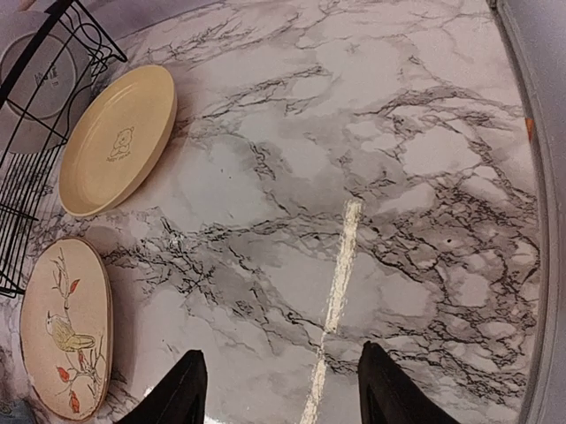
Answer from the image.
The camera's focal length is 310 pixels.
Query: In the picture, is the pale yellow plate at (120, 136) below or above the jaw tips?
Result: Above.
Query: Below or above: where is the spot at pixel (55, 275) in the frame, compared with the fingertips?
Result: Above.
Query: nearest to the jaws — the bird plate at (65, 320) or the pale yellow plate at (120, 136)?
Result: The bird plate.
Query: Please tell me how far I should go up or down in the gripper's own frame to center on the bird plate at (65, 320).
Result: Down 5.2 inches.
